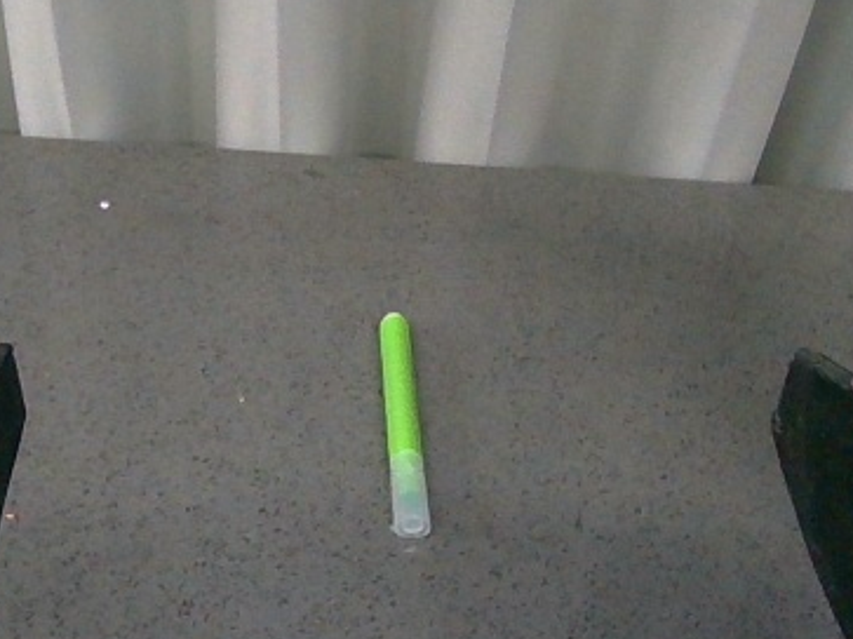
### Are my finger tips less than 10 in off from the green pen near (403, 409)?
a. No
b. Yes
a

